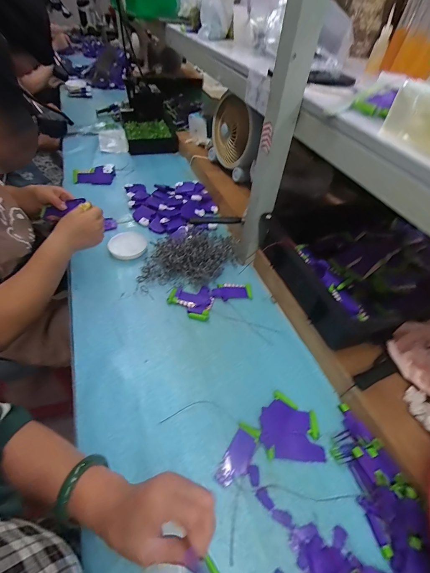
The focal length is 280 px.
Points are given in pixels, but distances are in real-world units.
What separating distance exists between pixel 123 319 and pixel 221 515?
36.5 cm

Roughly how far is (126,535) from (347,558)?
28.1cm

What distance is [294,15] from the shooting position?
1.230ft

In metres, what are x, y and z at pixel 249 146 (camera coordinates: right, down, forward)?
(0.093, -0.384, 0.773)

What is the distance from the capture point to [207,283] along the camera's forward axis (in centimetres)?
64.3

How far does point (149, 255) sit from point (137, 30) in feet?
5.03

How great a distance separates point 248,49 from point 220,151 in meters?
0.25

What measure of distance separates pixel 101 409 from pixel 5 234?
1.532ft

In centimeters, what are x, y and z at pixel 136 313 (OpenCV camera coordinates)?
(-16.3, 5.5, 58.5)

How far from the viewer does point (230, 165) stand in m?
0.86

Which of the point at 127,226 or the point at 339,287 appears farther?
the point at 127,226

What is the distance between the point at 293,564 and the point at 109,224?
2.538ft

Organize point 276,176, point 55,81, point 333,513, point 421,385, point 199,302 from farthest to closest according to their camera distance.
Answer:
point 55,81 > point 199,302 > point 276,176 > point 421,385 > point 333,513

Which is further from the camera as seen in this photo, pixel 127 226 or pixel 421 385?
pixel 127 226

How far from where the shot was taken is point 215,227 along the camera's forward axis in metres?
0.78

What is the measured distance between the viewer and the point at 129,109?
3.901 ft

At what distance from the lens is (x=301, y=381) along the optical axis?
0.50 metres

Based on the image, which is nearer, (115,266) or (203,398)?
(203,398)

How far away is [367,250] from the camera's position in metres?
0.61

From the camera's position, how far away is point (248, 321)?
59.0 centimetres

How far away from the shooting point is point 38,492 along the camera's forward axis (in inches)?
13.43

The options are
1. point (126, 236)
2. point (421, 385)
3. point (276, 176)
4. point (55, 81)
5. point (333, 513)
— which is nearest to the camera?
point (333, 513)

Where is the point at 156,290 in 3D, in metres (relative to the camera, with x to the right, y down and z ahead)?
(-0.131, 0.009, 0.632)
